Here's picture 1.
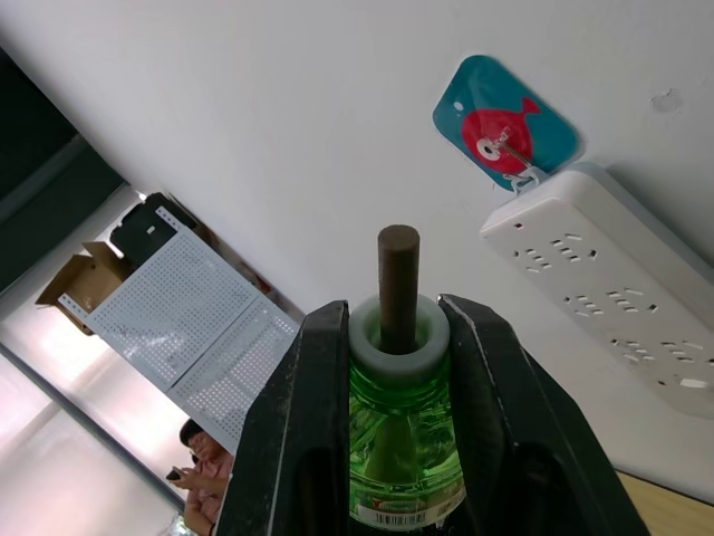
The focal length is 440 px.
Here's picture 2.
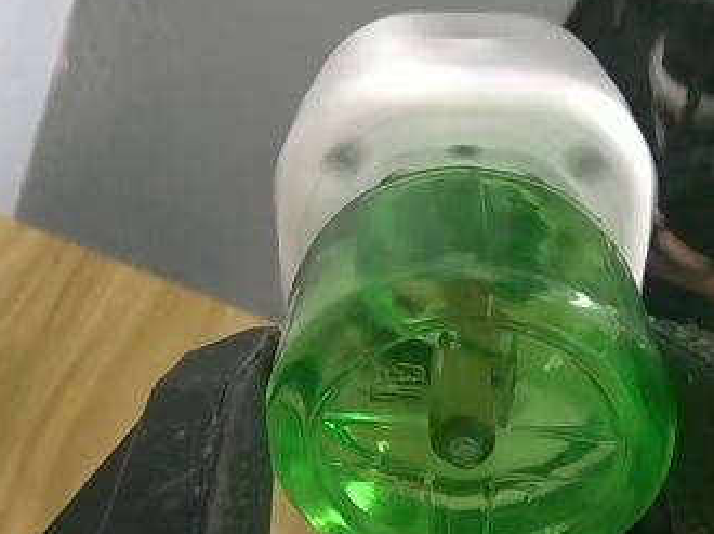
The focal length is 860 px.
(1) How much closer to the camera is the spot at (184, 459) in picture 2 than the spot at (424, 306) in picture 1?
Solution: 2.1 centimetres.
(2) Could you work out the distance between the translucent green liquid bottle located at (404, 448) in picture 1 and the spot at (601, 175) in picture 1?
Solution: 16.7 centimetres.
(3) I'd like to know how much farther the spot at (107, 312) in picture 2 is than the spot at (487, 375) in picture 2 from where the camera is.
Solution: 44.9 centimetres.
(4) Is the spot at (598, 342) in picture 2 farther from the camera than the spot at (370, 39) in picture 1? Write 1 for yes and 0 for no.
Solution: 0
